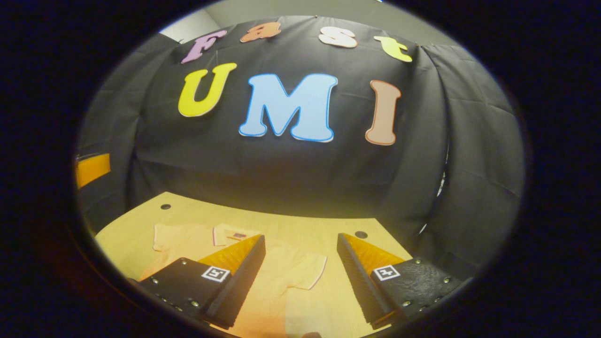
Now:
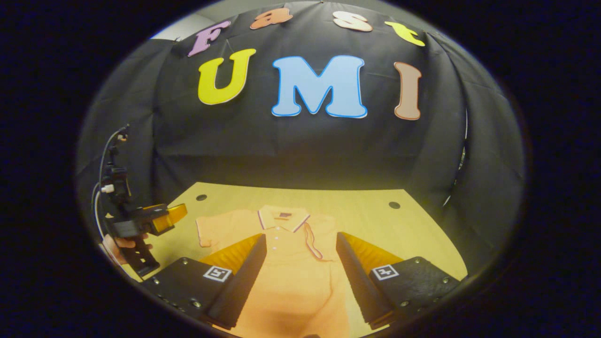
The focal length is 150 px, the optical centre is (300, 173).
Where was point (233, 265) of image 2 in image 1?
on the gripper
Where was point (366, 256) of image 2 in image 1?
on the gripper
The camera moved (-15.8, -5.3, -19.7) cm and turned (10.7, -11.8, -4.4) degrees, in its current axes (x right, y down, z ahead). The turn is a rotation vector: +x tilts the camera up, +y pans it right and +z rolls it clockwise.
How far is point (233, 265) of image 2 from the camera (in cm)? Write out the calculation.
In image 1: it moves with the camera, so can't triangulate
Depth by eye ≈ 8.0 cm
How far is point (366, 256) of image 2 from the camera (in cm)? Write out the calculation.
In image 1: it moves with the camera, so can't triangulate
Depth by eye ≈ 9.3 cm
